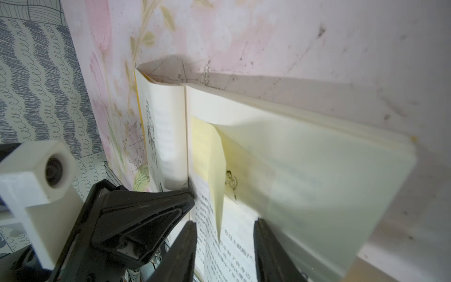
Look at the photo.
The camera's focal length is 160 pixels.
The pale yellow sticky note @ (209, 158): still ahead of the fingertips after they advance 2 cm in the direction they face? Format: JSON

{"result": true}

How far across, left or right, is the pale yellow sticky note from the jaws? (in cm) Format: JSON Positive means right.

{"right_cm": -1.3}

